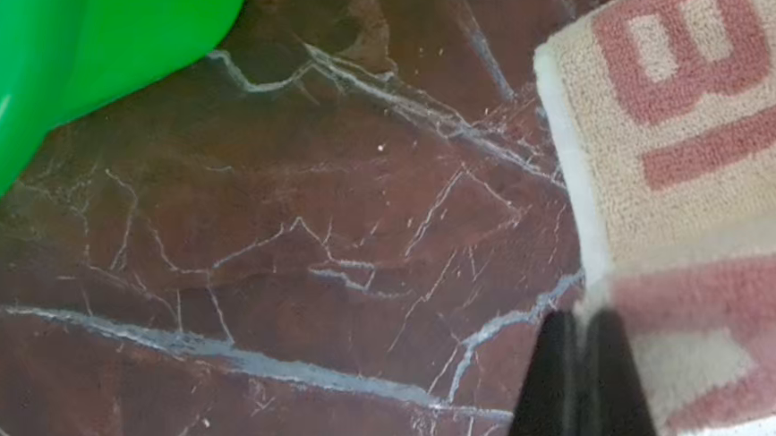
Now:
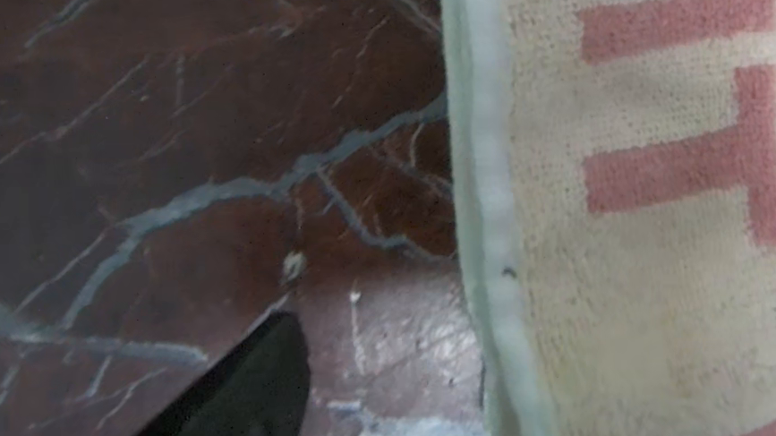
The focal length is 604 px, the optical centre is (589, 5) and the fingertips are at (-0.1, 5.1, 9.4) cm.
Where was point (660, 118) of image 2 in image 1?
[729, 217]
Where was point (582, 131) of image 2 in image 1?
[664, 236]
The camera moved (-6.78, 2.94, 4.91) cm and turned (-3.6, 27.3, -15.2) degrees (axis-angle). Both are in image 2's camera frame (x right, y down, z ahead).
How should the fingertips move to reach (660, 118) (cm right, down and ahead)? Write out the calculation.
In image 1: (729, 217)
Lens distortion: small
Corrected for the turn = (729, 217) rotated by (3.6, -27.3, 15.2) degrees = (382, 170)
Parallax in x = 382 - 660 = -278 px
Pixels from centre = 382 - 589 = -207 px
Depth = (focal length · move right - pixels from centre · move ahead) / parallax = (604 · (-6.78) - (-207) · 4.91) / (-278) = (-4095.12 - (-1016.37)) / (-278) = -3078.75 / (-278) = 11.1 cm
Right of the camera ≈ 1.3 cm
Down from the camera ≈ 1.9 cm
From the fingertips = (right, down, depth) - fingertips = (1.3, 1.9, 11.1) - (-0.1, 5.1, 9.4) = (1.4, -3.2, 1.7) cm
If I closed now, would that point be between the fingertips? no
